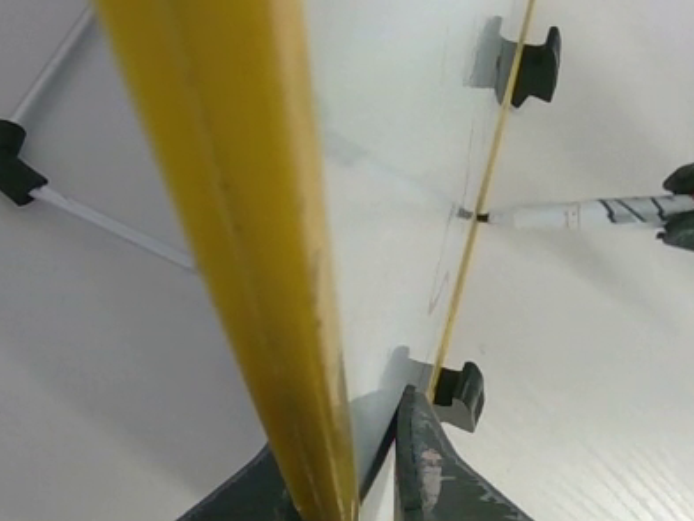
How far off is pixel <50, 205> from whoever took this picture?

22.3 cm

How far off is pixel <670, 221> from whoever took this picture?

23.3 cm

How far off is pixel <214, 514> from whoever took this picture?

8.5 cm

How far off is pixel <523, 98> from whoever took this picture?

31.5 cm

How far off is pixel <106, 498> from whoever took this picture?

20.7 cm

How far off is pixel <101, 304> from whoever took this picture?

22.2 cm

